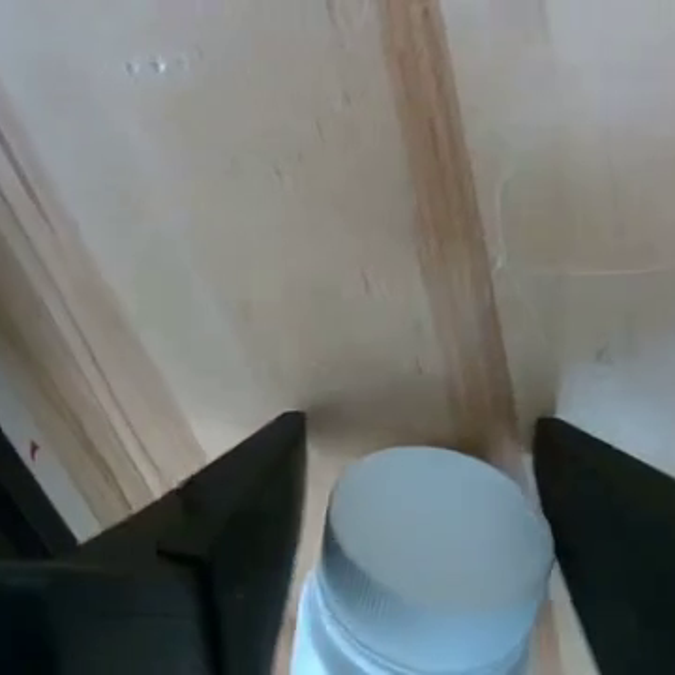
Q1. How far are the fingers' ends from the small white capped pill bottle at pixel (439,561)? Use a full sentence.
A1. The distance from the fingertips to the small white capped pill bottle at pixel (439,561) is 0.026 metres.

